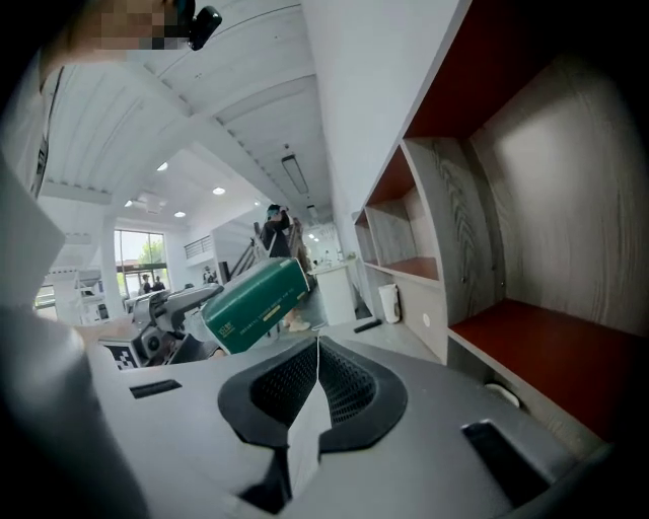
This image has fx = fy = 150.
Tell me the depth offset from point (196, 298) to point (220, 240). I need it in feet. Reply in plain English.
=> The extra depth of point (220, 240) over point (196, 298) is 10.2 ft.
Estimate the true distance between the green pack near (256, 291) and point (196, 298). I need it in feet. Reply in plain English.
=> Measured point to point, the green pack near (256, 291) and point (196, 298) are 0.3 ft apart.
Along the viewing direction, how far away is the green pack near (256, 291)? I need it in feet. Reply in plain English.
=> The distance from the camera to the green pack near (256, 291) is 0.7 ft.
Find the depth of point (219, 270). I need it in feet. Reply in plain English.
=> The range from the camera to point (219, 270) is 10.0 ft.
Judge whether point (392, 286) lies more than 5 ft away from the camera.
=> no
Determine whether point (233, 250) or point (253, 307) is closer to the camera. Reply in plain English.
=> Weighing point (233, 250) against point (253, 307) for camera distance, the nearer is point (253, 307).
What's the camera's distance to point (202, 159)? I need it in feet. Reply in plain English.
=> The distance from the camera to point (202, 159) is 6.9 ft.
Estimate, in the real 3D scene, the distance from point (219, 270) to point (253, 307). I need it in feet. Reply in plain English.
=> The 3D distance between point (219, 270) and point (253, 307) comes to 11.8 ft.
